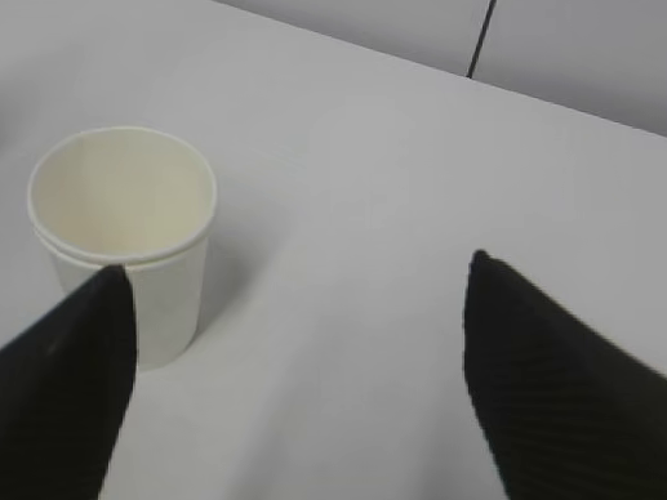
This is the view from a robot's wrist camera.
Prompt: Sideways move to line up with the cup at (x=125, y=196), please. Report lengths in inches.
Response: left by 3.0

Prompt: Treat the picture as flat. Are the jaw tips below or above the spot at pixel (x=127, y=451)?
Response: above

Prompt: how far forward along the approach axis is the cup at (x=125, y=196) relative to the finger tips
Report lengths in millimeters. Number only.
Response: 154

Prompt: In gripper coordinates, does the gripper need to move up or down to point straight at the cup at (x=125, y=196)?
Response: down

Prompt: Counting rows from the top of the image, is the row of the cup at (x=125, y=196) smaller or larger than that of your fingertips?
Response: smaller

